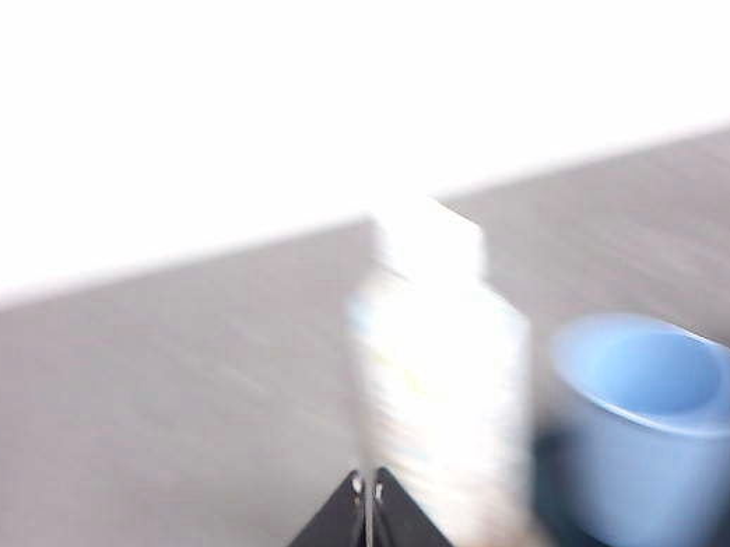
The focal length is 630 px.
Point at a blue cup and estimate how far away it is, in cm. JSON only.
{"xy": [660, 427], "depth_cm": 28.7}
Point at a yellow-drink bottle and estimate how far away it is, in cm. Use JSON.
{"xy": [437, 379], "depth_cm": 23.9}
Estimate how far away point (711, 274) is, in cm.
57.5
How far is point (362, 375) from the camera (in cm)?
50.8
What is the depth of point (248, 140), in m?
0.648
